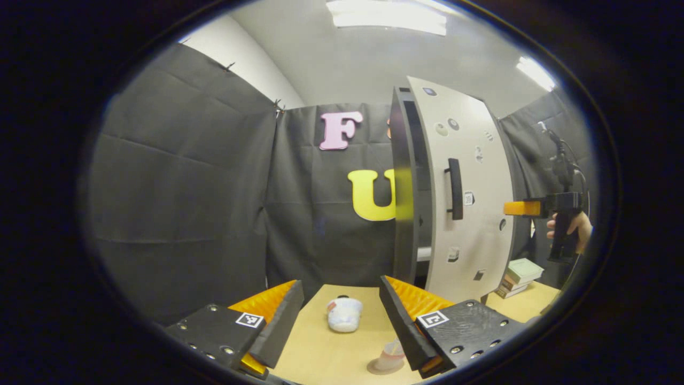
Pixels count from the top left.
<question>Which is farther from the spot the photo was taken from, the surface at (414, 216) or the surface at (318, 179)?</question>
<answer>The surface at (318, 179).</answer>
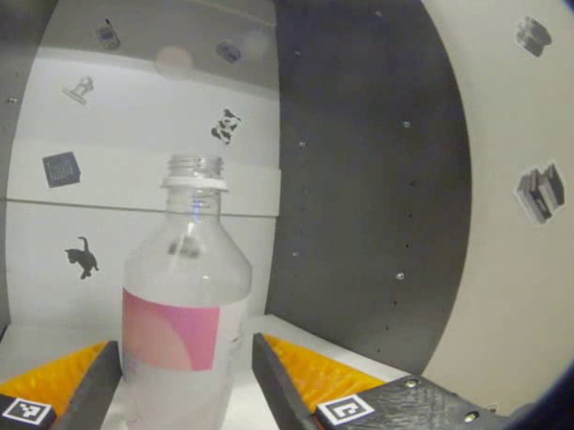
<question>Which is farther from the spot the photo was taken from, the surface at (282, 278) or the surface at (61, 116)?</question>
<answer>The surface at (282, 278).</answer>
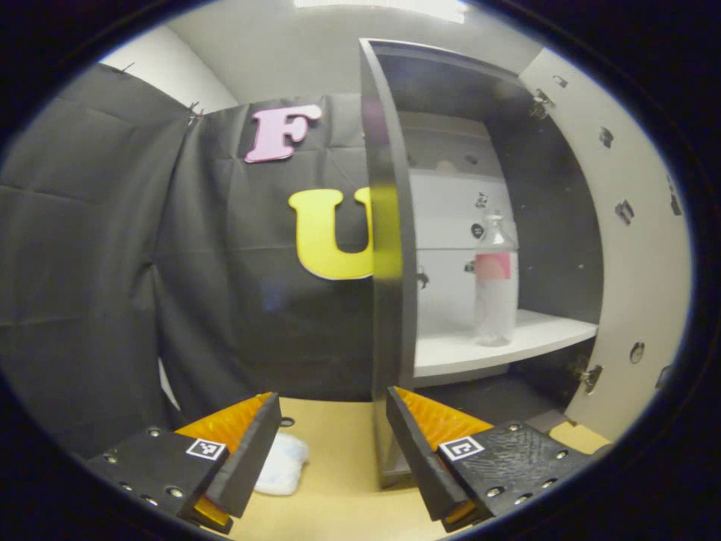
<question>Which is farther from the spot the photo was taken from, the surface at (238, 106) or the surface at (131, 285)?</question>
<answer>The surface at (238, 106).</answer>
